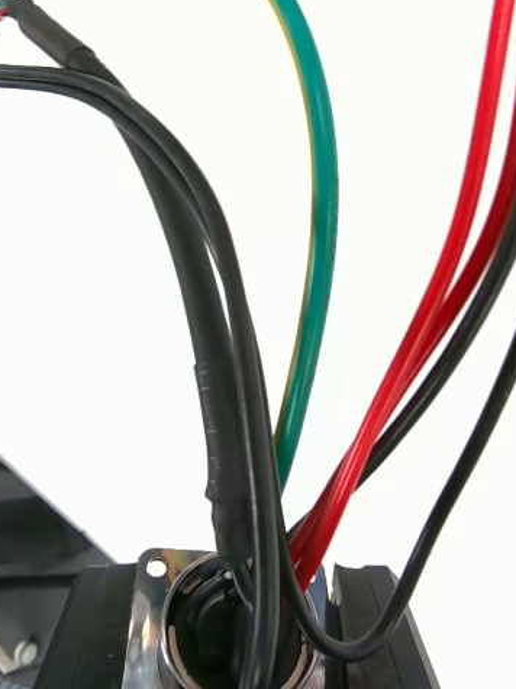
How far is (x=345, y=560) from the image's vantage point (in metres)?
0.31

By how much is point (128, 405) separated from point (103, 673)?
0.32 meters

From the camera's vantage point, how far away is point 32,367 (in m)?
0.46

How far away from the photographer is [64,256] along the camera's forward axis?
0.42m

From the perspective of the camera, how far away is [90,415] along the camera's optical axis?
1.396 feet

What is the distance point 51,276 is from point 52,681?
0.39 m

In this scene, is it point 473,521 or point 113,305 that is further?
point 113,305

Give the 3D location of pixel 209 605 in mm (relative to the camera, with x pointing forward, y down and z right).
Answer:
(92, 42, -8)

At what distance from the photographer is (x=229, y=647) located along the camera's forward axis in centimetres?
9.1

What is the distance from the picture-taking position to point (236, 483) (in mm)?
80

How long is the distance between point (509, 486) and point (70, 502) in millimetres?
330

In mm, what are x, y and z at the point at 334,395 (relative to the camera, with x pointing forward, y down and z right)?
(310, 27, 41)

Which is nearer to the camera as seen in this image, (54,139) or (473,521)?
(473,521)

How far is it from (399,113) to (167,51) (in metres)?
0.16

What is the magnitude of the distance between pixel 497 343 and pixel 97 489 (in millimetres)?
308

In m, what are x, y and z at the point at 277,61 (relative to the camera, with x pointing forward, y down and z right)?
(0.311, -0.158, 0.011)

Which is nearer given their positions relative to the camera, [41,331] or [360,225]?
[360,225]

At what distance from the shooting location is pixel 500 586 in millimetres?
268

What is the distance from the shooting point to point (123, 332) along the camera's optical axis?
1.301ft

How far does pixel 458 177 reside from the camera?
0.862ft

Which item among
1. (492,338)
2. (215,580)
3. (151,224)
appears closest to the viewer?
(215,580)

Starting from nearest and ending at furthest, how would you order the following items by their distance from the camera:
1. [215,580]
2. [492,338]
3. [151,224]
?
[215,580], [492,338], [151,224]

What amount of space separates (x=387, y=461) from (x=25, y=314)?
311 millimetres
